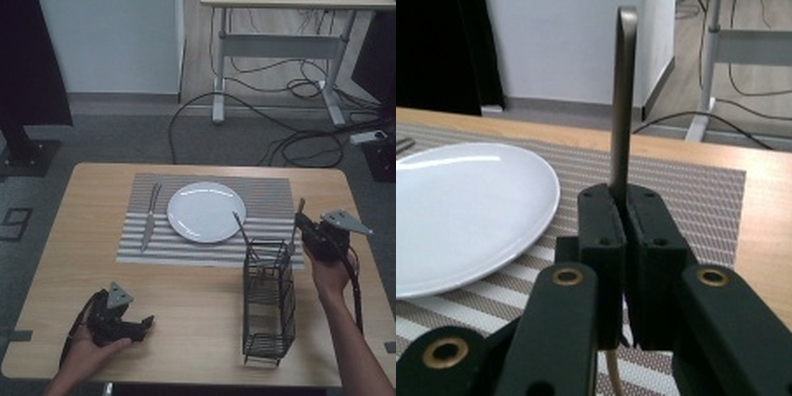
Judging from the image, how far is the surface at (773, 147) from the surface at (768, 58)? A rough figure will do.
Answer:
About 0.4 metres.
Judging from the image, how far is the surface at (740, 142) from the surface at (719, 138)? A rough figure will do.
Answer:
About 0.1 metres.
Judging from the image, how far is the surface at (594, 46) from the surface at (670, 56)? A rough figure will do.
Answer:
About 0.8 metres.
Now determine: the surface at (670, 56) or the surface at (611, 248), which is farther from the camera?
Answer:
The surface at (670, 56).
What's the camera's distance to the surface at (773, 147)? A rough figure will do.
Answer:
About 1.6 metres.
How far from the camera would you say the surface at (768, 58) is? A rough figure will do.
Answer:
About 1.6 metres.
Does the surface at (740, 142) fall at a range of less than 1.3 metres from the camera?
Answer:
No.
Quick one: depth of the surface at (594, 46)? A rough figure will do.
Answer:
About 1.7 metres.
